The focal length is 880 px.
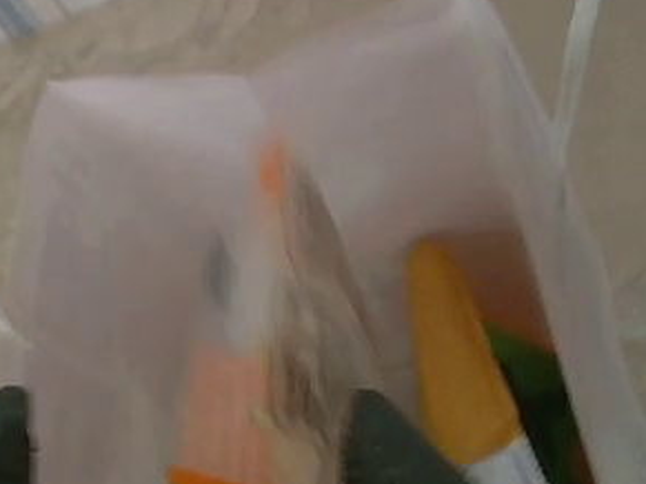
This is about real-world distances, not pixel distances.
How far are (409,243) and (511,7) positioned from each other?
0.275m

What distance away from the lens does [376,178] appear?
0.262 metres

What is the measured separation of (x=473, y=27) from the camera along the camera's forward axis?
0.208 m

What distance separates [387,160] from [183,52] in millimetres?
362

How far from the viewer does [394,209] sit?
0.277 metres

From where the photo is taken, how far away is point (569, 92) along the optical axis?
0.482 m

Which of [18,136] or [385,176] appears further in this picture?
[18,136]

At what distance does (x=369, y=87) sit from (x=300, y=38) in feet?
1.127

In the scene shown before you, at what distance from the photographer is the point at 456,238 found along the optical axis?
295 mm

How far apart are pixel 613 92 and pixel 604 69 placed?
15mm

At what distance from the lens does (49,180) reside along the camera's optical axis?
0.207m

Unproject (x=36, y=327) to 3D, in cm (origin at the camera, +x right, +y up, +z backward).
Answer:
(-6.4, -1.9, -19.1)

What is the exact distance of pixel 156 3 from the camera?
612 mm

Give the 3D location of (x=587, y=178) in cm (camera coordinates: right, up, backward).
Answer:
(12.9, 3.3, -45.8)

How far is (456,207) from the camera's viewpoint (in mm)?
280

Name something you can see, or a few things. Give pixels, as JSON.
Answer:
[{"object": "yellow packet", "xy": [469, 389]}, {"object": "bag", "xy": [145, 189]}]
